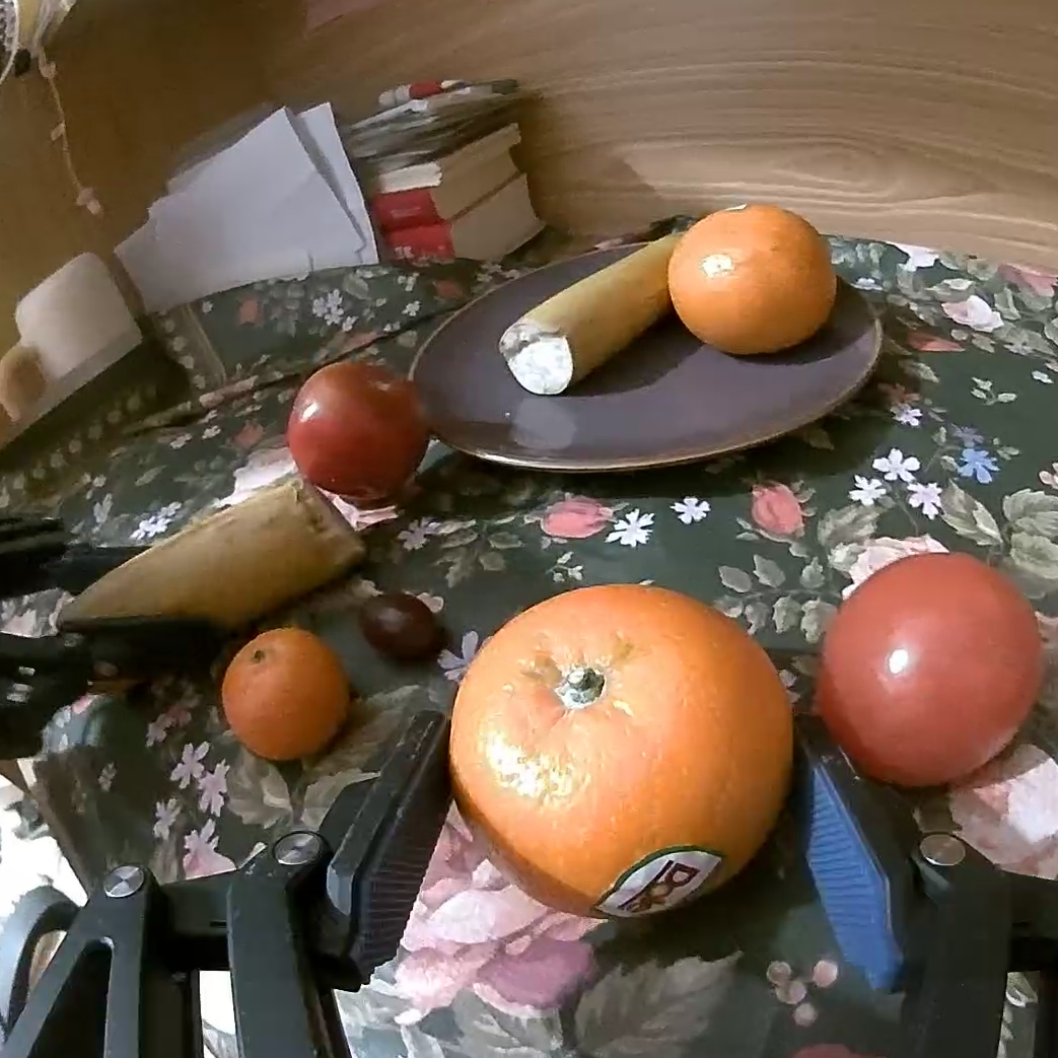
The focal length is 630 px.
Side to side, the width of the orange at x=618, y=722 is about 0.055 meters.
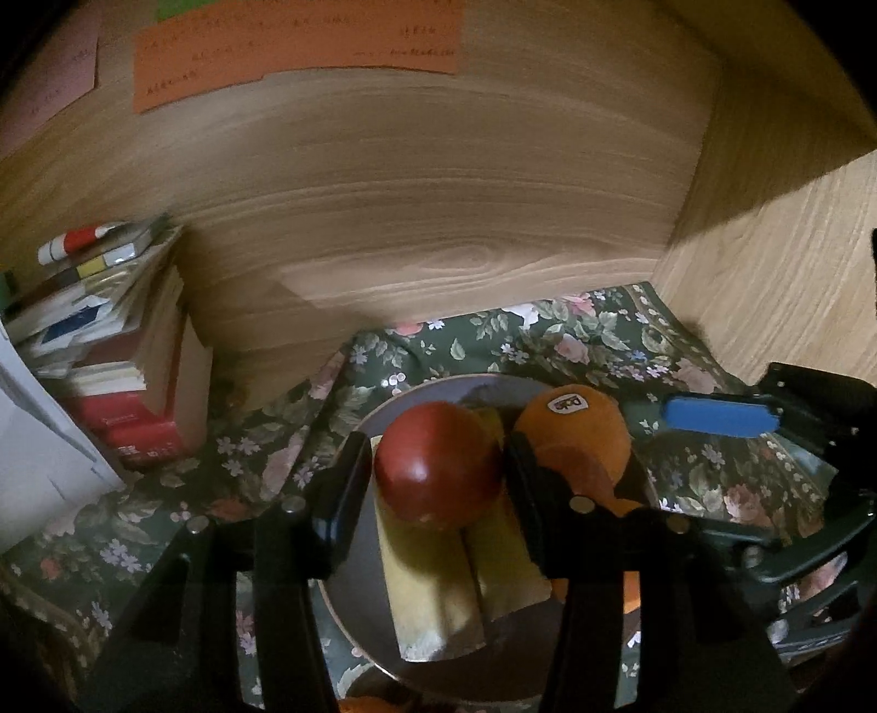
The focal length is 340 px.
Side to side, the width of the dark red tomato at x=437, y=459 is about 0.041 meters.
